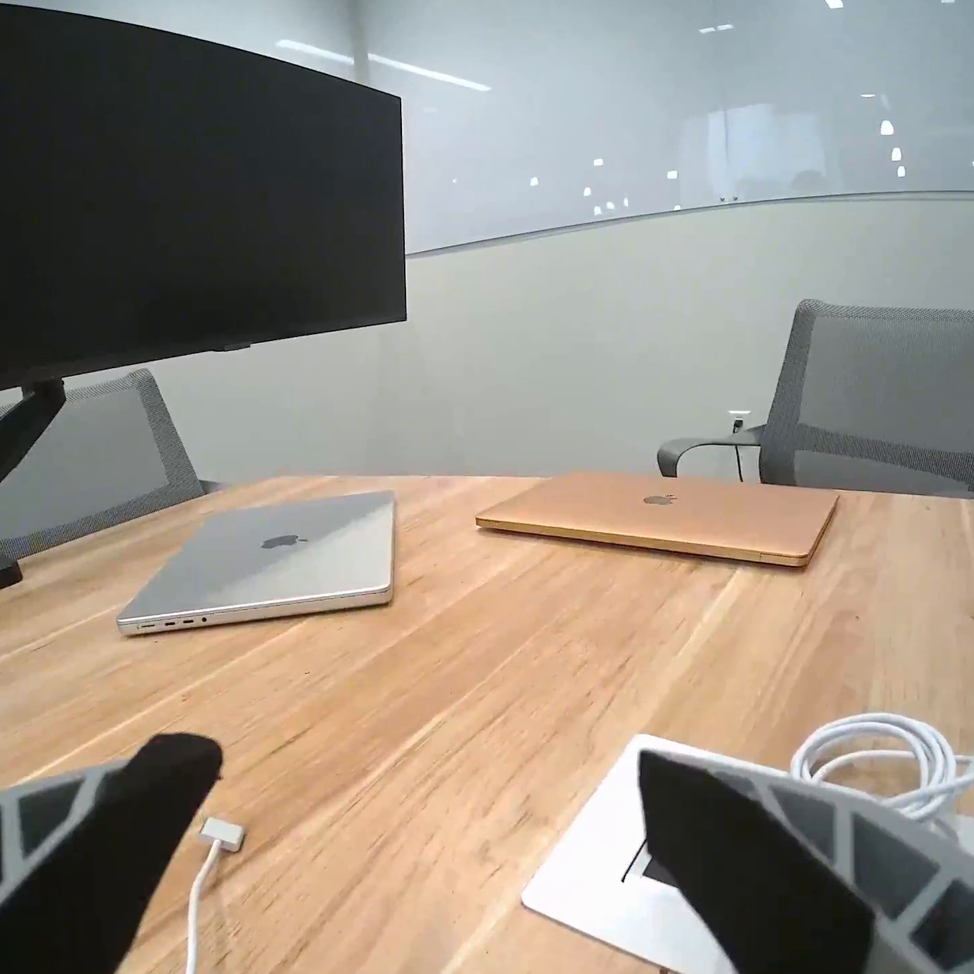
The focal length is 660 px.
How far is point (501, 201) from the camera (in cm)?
244.1
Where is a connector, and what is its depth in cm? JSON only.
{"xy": [217, 832], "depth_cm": 28.6}
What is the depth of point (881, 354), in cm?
104.5
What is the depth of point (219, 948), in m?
0.234
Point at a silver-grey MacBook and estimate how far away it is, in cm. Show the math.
Location: (307, 556)
Edges: (154, 577), (393, 545)
Span in pixels = √((393 - 154)² + (577 - 545)²) = 241 px
Actual span ≈ 22.2 cm
Depth = focal length · actual span / span in pixels = 660 · 22.2 / 241 = 60.8 cm
